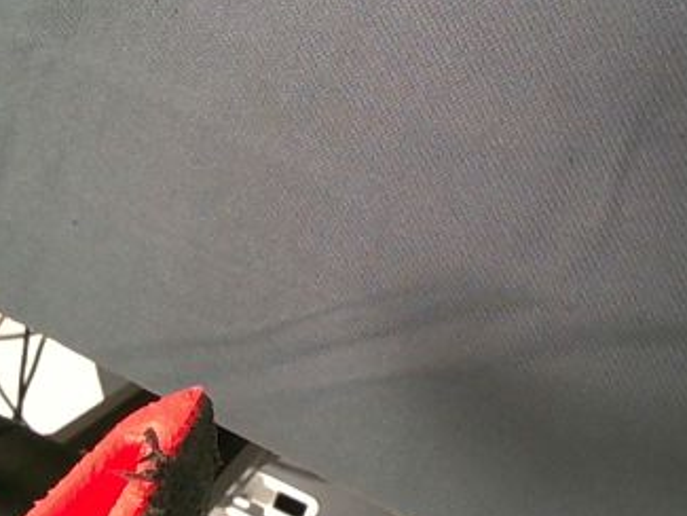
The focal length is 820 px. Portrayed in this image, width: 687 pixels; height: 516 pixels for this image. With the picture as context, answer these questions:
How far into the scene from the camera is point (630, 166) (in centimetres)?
13.7

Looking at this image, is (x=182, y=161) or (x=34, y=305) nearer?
(x=182, y=161)

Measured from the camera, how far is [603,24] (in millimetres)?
130

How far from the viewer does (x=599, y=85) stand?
0.13 meters

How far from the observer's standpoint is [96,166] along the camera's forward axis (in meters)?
0.17

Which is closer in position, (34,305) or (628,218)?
(628,218)

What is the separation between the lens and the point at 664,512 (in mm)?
163

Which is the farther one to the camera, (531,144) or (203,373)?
(203,373)

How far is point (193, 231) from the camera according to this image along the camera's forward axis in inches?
6.76

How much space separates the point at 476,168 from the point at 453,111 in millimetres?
11

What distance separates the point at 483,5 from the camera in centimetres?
13.5

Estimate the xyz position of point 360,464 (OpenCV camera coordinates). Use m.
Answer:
(0.004, 0.045, 0.182)

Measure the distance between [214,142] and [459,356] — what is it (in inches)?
2.52

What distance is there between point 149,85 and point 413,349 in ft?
0.24

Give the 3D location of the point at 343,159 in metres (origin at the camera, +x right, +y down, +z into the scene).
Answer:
(0.000, -0.019, 0.155)

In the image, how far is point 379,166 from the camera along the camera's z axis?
15.3 cm

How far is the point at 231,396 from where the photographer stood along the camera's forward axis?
18.6 cm

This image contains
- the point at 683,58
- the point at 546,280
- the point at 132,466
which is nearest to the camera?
the point at 132,466

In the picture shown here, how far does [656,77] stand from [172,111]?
0.09m

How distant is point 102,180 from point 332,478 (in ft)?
0.27

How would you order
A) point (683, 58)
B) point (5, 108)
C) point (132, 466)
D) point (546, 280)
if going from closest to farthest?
point (132, 466)
point (683, 58)
point (546, 280)
point (5, 108)

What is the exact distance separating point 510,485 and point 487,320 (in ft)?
0.13

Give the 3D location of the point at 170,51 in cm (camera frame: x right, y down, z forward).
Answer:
(-3.2, -3.9, 15.8)
